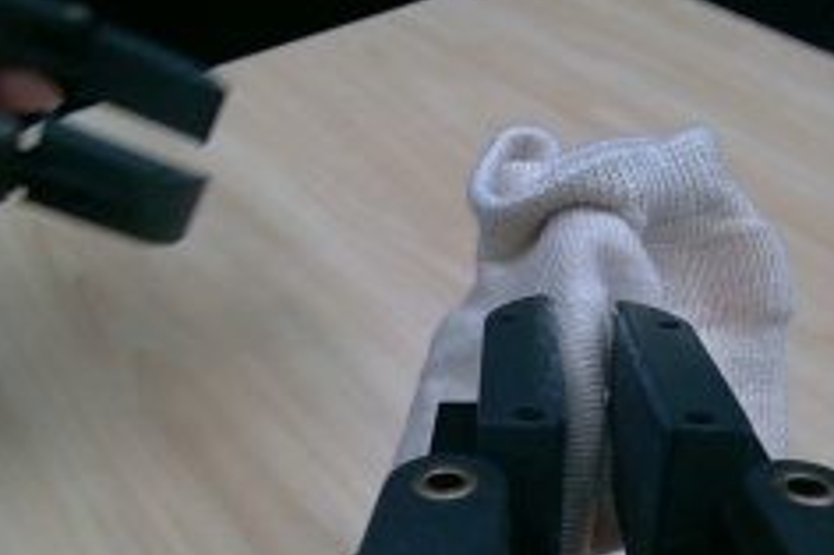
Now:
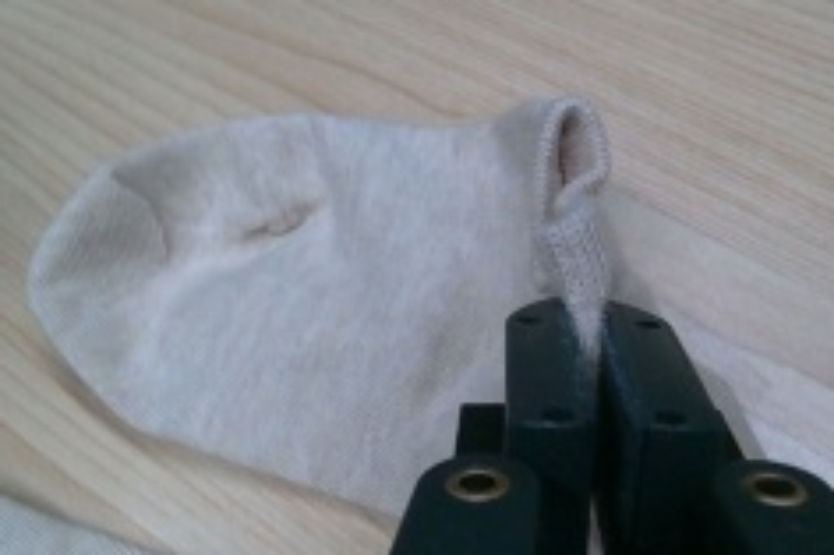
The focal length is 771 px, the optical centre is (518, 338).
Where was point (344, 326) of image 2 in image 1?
hidden
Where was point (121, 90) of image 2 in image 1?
[408, 331]
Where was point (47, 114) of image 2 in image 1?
[358, 336]
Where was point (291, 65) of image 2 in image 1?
hidden
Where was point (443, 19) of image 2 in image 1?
hidden
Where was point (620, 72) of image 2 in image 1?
hidden
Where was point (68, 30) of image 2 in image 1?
[372, 281]
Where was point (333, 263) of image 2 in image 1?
hidden
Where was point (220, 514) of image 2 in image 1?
out of view
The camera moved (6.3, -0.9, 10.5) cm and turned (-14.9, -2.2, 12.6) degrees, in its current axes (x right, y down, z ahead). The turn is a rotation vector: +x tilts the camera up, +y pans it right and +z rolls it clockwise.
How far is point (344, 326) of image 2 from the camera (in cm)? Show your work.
Match in image 1: hidden, so can't triangulate
Estimated depth ≈ 14.3 cm
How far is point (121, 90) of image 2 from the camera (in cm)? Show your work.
Match in image 1: (408, 331)
Lens distortion: small
Without the rotation = (408, 331) rotated by (14.9, 2.2, -12.6) degrees = (414, 150)
Parallax in x = 414 - 121 = 293 px
Pixels from centre = 414 - 518 = -104 px
Depth = (focal length * move right - pixels from centre * move ahead) / parallax = (771 * 6.3 - (-104) * 10.5) / 293 = (4857.3 - (-1092)) / 293 = 5949.3 / 293 = 20.3 cm
